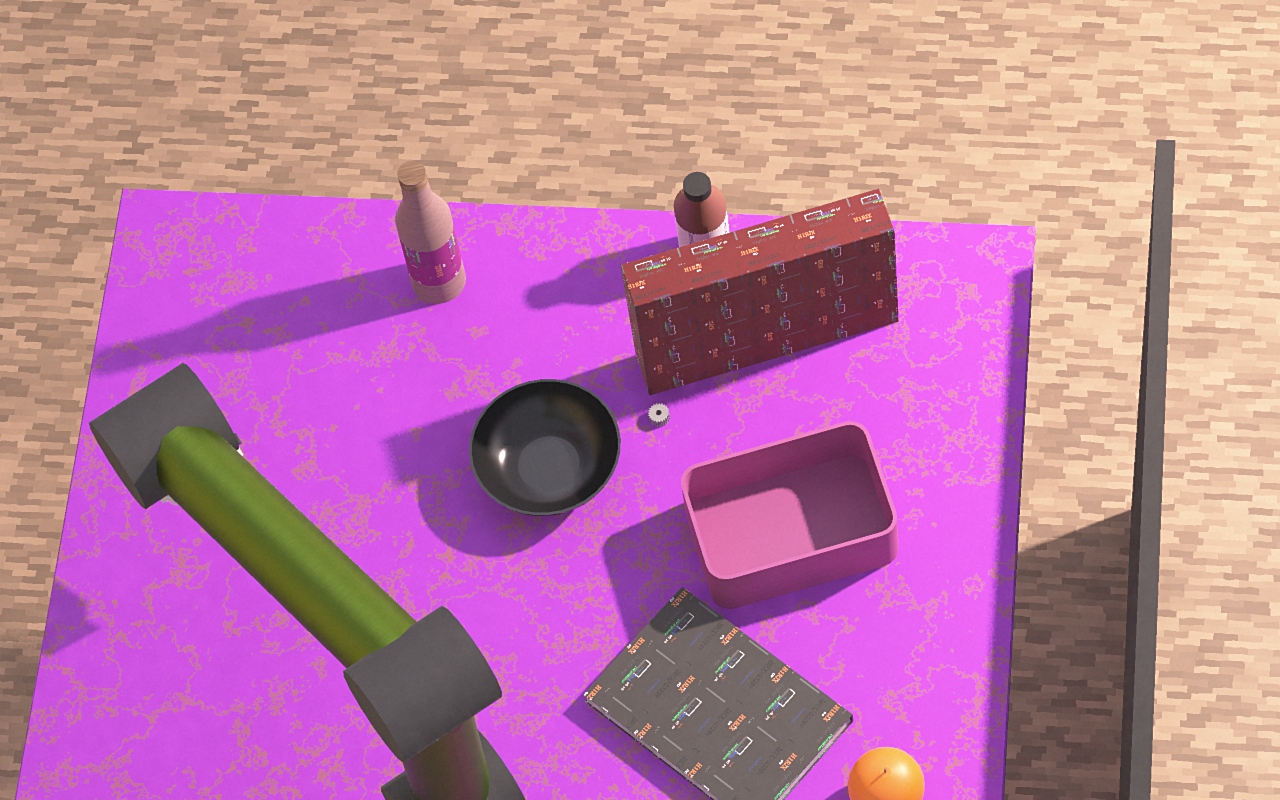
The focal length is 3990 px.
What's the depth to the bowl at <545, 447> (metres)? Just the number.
4.3
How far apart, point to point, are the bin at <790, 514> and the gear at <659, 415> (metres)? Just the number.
0.2
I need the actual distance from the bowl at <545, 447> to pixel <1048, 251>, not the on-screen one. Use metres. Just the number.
1.1
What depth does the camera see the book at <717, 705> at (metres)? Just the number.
4.1
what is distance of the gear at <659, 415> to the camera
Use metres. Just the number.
4.3
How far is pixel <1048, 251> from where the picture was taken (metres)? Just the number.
5.2
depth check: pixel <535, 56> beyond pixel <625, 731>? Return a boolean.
True
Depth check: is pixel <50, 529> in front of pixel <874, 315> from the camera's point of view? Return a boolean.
False
